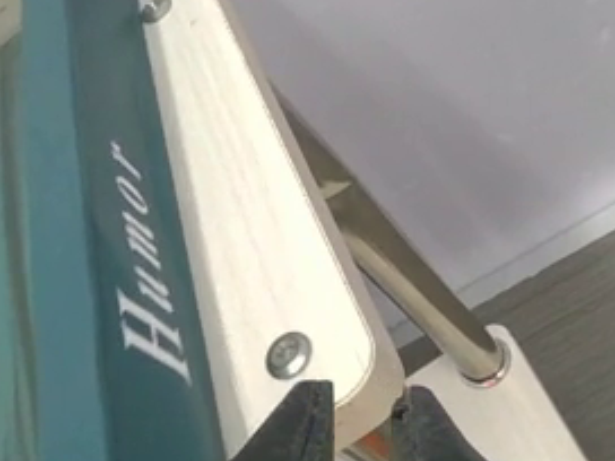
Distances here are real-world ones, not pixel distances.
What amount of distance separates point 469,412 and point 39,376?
1.152ft

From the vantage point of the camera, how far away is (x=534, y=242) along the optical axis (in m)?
0.63

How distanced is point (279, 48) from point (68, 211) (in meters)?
0.29

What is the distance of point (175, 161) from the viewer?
28.3cm

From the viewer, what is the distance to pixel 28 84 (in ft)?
0.88

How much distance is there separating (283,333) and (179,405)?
0.110 feet

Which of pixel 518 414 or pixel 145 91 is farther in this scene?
pixel 518 414

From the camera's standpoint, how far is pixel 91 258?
211 millimetres

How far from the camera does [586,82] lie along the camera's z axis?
1.827 feet

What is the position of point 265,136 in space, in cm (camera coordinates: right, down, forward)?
(-1.1, -2.5, 26.7)

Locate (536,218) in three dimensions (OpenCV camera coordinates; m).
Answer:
(0.148, -0.008, 0.622)

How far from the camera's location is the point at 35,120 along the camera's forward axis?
25.6cm

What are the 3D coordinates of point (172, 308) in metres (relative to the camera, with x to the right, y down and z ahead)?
(-0.030, 0.018, 0.225)

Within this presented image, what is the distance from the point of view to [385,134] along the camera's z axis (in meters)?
0.55

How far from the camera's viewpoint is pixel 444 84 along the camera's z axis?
1.761 feet

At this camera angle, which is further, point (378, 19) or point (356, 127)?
point (356, 127)

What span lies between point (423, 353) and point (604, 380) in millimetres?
124

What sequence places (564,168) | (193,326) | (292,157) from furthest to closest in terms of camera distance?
(564,168) > (292,157) > (193,326)

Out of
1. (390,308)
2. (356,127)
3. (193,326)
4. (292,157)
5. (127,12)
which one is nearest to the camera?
(193,326)

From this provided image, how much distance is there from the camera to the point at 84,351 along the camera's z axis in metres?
0.19

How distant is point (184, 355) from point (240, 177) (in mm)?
63

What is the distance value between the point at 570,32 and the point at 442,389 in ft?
0.68

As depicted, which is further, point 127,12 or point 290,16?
point 290,16
